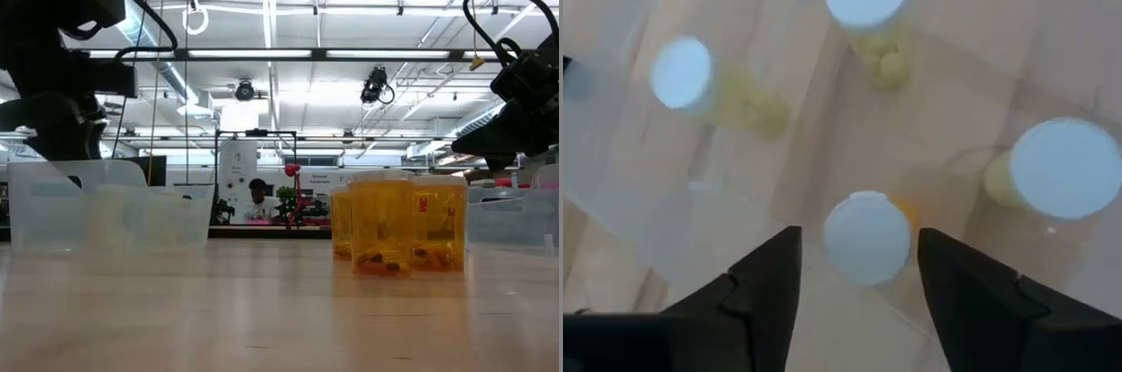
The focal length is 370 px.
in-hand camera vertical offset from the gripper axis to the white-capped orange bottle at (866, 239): 2 mm up
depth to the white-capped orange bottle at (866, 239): 110 mm
